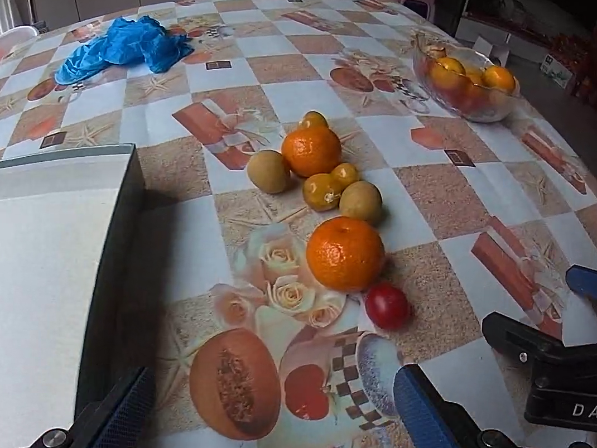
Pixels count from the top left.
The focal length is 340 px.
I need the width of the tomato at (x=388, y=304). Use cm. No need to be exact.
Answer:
2 centimeters
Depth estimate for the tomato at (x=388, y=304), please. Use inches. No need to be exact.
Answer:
6 inches
